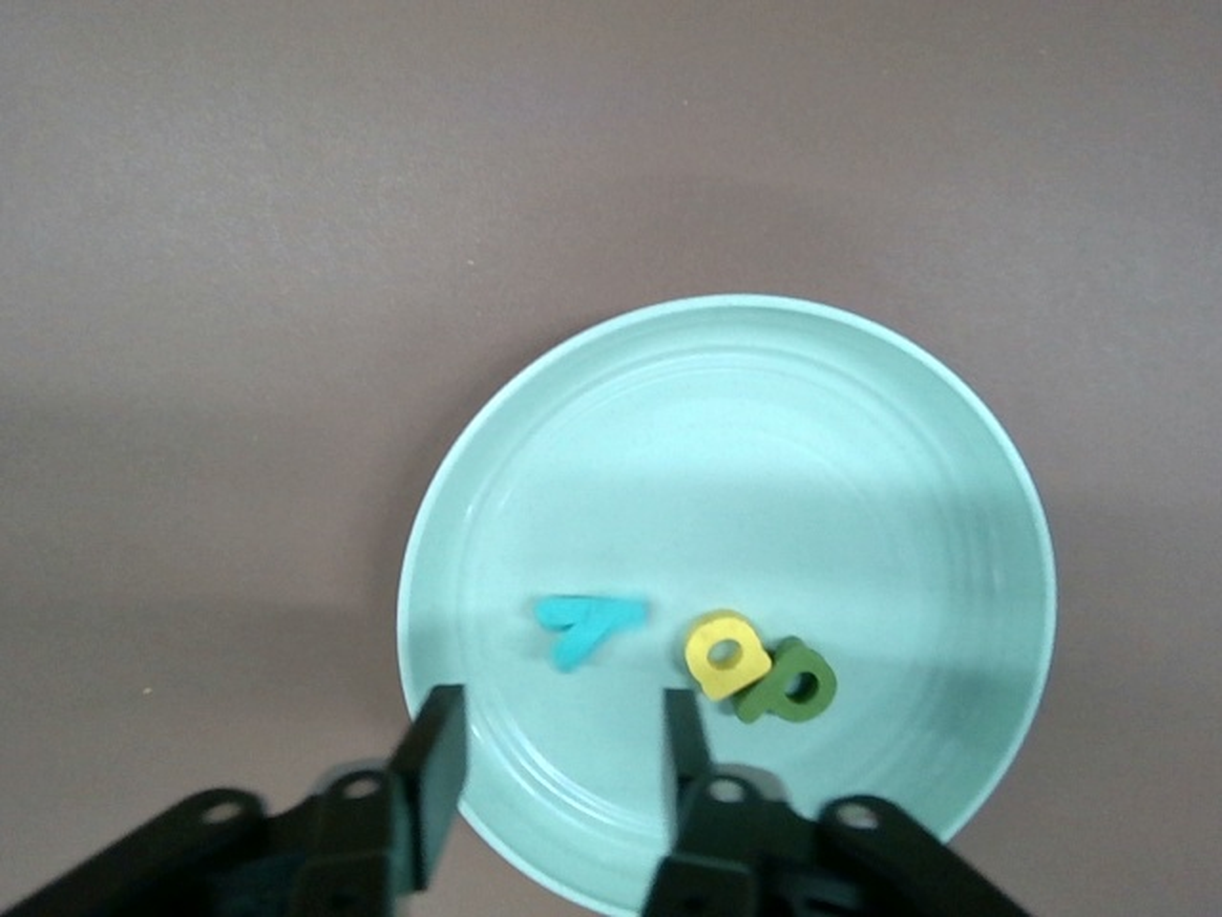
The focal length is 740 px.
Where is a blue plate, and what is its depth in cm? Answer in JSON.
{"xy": [766, 457], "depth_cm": 23.5}
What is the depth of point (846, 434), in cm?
23.2
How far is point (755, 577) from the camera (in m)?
0.24
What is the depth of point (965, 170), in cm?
23.1
